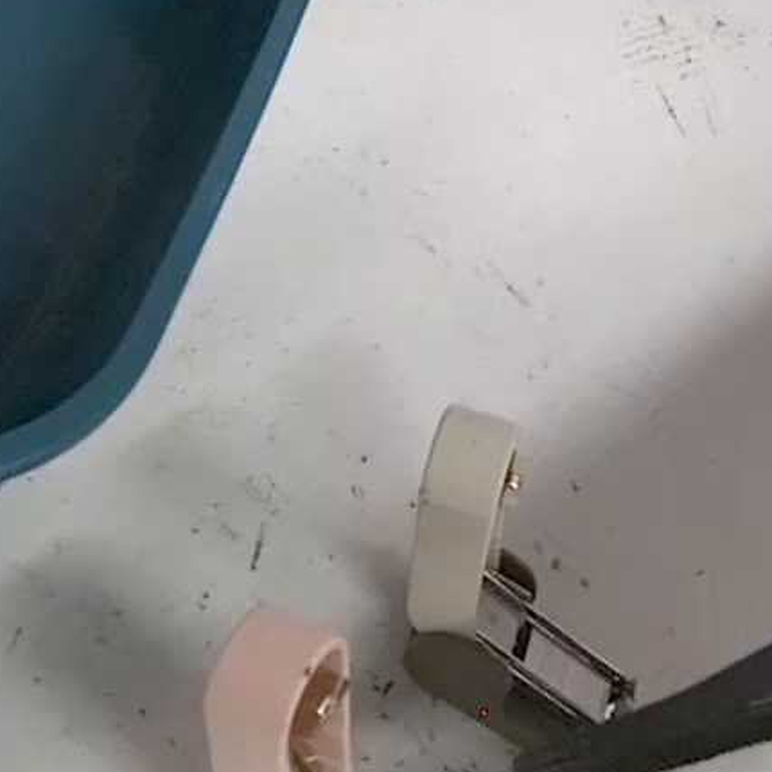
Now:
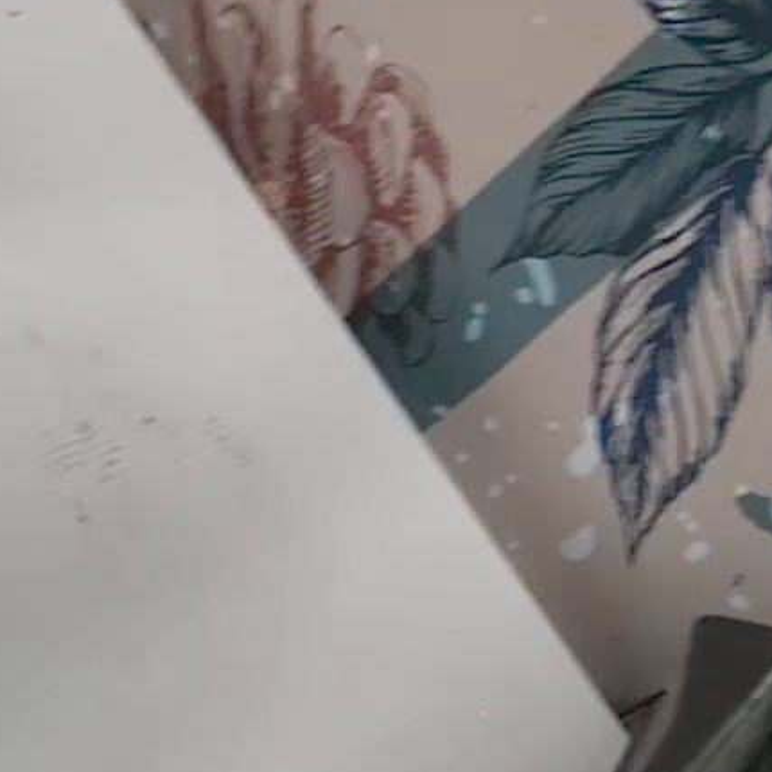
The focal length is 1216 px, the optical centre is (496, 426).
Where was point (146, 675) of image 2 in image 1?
[741, 272]
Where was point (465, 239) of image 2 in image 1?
out of view
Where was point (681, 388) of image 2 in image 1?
out of view
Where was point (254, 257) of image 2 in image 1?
out of view
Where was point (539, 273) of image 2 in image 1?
out of view
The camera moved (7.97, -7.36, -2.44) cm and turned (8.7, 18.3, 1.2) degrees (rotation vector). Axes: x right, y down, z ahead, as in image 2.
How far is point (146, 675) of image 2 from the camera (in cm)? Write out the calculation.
Same point in image 1: (741, 272)
Lens distortion: small, but non-square pixels can throw off triangulation
Depth by eye ≈ 46.5 cm
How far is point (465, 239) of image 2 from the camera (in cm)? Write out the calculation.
Same point in image 1: out of view, so can't triangulate
Depth by eye ≈ 72.9 cm
